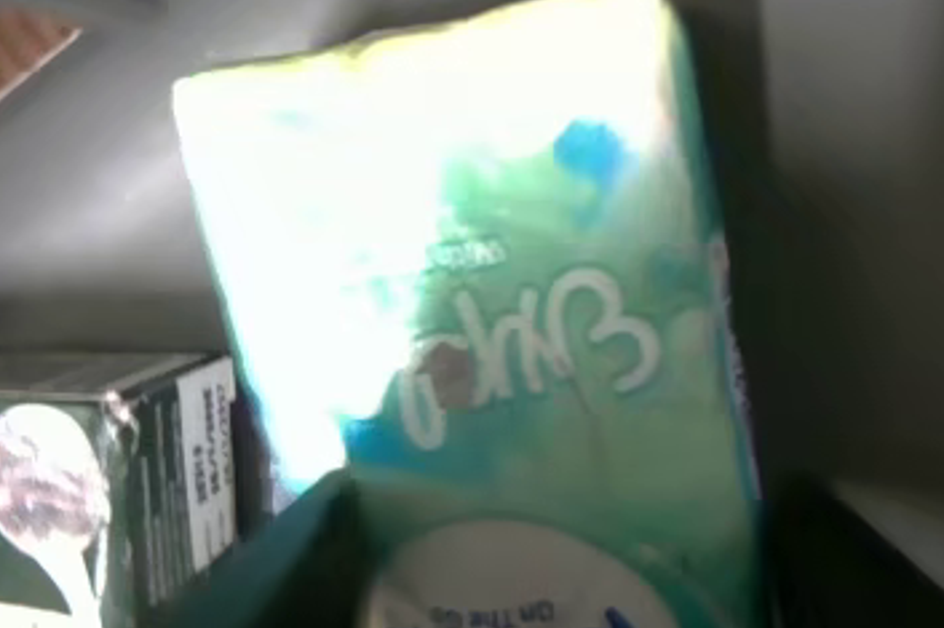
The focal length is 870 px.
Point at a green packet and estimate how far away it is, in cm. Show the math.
Position in the image: (450, 172)
Edges: (263, 419), (727, 328)
Span in pixels = √((727 − 263)² + (419 − 328)²) = 473 px
True span ≈ 4.6 cm
Distance from the camera = focal length × true span / span in pixels = 870 × 4.6 / 473 = 8.5 cm
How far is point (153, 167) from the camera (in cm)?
12.1
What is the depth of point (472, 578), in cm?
8.2
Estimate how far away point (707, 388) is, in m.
0.08
